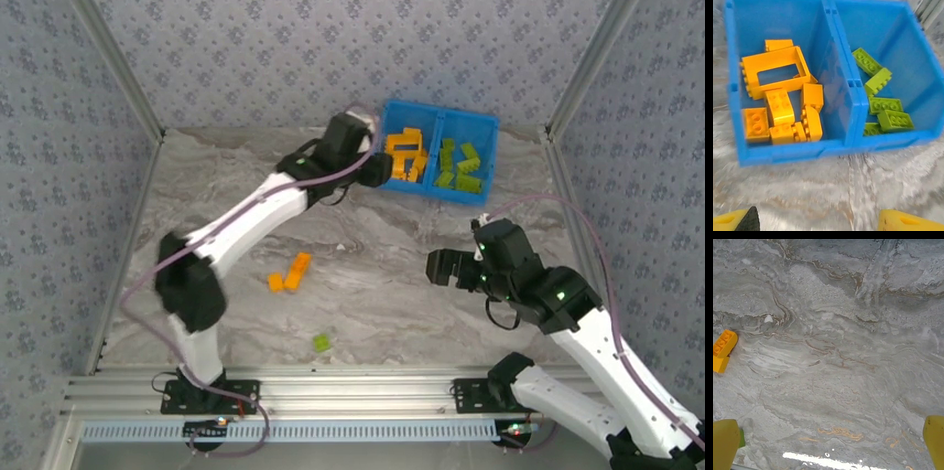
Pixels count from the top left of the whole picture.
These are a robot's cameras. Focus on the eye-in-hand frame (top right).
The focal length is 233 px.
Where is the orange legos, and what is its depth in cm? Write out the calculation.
Location: (781, 105)
Edge pixels: (777, 89), (783, 124)
Apparent span = √((783 - 777)² + (124 - 89)²) = 36 px
True span ≈ 5.5 cm
Distance from the camera = focal length · true span / apparent span = 233 · 5.5 / 36 = 35.6 cm
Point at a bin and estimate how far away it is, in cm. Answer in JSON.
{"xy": [798, 152], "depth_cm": 30.7}
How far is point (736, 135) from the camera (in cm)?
26.3
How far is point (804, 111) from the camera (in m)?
0.359
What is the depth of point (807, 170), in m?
0.354
